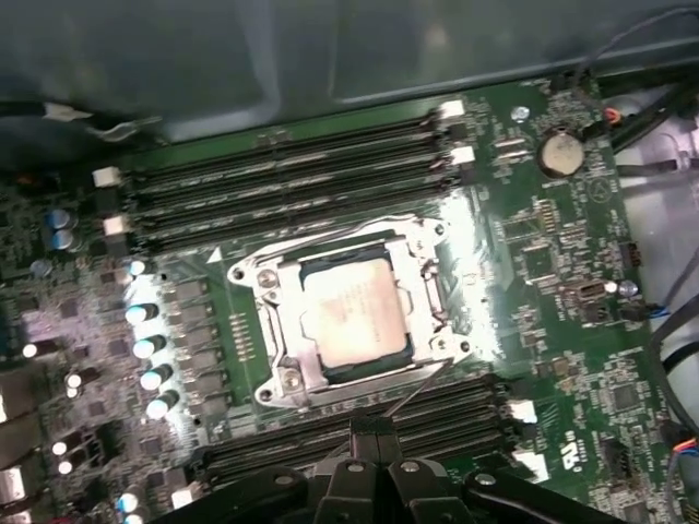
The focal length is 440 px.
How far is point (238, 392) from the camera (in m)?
0.19
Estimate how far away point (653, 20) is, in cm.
17.1
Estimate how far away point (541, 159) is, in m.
0.20
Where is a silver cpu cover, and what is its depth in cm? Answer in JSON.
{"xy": [365, 308], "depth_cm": 19.1}
